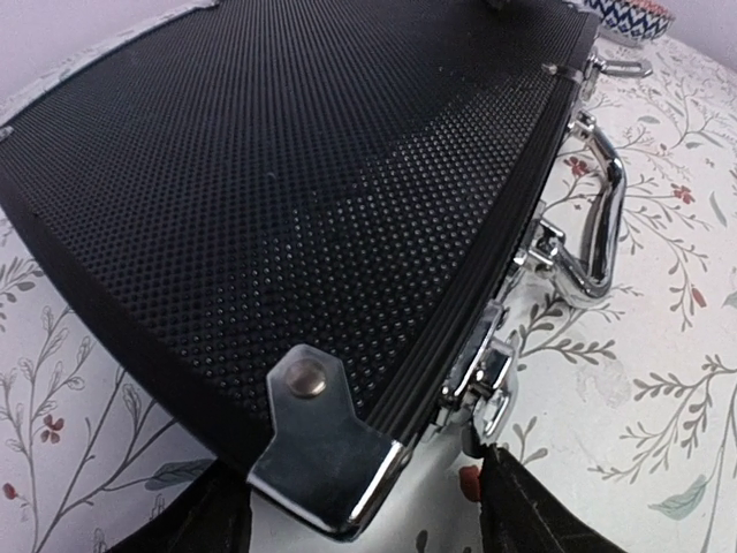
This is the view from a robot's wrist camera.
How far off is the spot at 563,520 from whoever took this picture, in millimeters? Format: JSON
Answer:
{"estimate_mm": 57}
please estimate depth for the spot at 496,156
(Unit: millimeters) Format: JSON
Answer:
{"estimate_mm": 94}
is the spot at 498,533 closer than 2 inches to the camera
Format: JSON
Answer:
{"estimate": false}
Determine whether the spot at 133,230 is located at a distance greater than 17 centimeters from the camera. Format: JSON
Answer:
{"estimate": false}
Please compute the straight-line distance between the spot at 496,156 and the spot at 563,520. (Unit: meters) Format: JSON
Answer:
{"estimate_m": 0.085}
